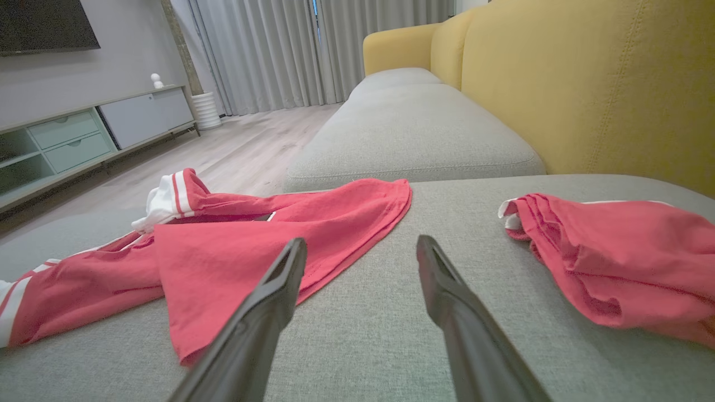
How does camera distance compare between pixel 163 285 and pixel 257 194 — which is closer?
pixel 163 285

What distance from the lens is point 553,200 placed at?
20.4 centimetres

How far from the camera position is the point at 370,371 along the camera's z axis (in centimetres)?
16.0

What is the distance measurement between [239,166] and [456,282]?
1.896m

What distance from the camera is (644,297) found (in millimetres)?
141

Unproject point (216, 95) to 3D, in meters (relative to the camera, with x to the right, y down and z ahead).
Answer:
(-1.844, -1.667, 3.537)

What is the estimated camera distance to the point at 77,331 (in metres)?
0.212

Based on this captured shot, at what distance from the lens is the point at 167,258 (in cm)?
22.9

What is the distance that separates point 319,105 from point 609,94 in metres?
3.378

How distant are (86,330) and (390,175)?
1.543 ft

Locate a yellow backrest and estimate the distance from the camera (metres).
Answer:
(587, 84), 0.439 metres

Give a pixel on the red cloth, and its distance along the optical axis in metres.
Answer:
[614,257], 0.151 metres

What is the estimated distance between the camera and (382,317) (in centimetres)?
18.9

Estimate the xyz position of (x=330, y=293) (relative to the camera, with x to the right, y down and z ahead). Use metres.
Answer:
(-0.021, 0.055, 0.212)

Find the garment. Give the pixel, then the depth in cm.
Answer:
[235,257], 22.9 cm

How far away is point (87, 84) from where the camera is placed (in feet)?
6.582

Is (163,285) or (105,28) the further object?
(105,28)

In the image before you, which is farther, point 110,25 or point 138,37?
point 138,37

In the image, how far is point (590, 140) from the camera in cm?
45.6

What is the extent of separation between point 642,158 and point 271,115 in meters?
3.448
